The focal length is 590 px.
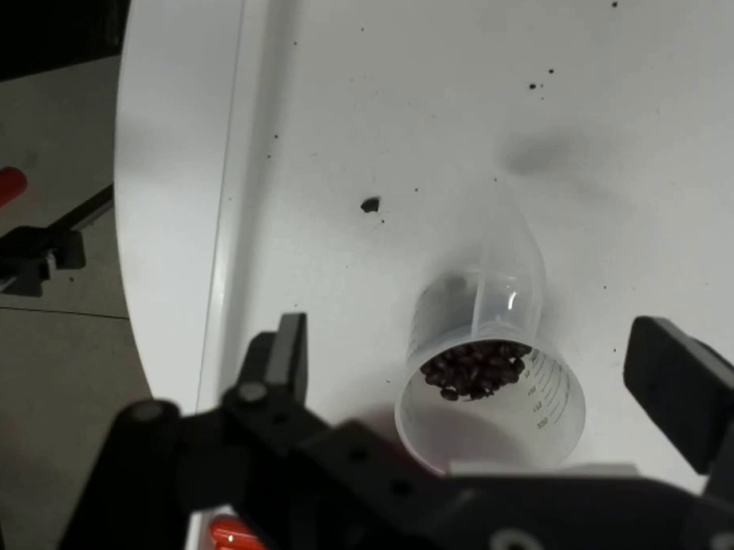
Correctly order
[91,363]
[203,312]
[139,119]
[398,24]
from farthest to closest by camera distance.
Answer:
[91,363] → [203,312] → [139,119] → [398,24]

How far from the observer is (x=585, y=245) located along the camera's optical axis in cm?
32.2

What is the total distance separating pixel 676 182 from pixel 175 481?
29.7 cm

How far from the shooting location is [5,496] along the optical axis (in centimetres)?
144.3

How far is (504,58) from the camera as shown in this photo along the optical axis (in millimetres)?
282

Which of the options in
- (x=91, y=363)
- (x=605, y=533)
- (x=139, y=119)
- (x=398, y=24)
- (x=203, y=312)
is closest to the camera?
(x=605, y=533)

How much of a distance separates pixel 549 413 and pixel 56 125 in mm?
1058

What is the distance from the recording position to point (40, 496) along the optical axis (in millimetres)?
1443

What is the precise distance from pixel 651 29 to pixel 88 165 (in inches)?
41.04

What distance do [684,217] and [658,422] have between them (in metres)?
0.20

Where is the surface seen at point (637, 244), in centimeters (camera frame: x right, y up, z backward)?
(14.7, 1.7, -32.1)

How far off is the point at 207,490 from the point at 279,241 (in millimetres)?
226

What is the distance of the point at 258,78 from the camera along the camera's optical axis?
0.940ft

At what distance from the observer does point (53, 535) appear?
1503 mm

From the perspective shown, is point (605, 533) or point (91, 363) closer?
point (605, 533)

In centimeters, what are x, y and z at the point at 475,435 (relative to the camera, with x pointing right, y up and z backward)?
(5.8, -8.6, -31.4)

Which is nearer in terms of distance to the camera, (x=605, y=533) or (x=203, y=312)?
(x=605, y=533)

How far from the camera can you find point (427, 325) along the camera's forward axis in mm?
296

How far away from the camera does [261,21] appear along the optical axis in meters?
0.27

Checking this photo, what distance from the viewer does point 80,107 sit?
1.03 meters

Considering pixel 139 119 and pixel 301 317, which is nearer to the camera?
pixel 301 317

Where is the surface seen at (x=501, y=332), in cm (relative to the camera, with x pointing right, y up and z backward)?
(5.7, -2.4, -24.9)

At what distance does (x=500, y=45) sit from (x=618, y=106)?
0.217 feet
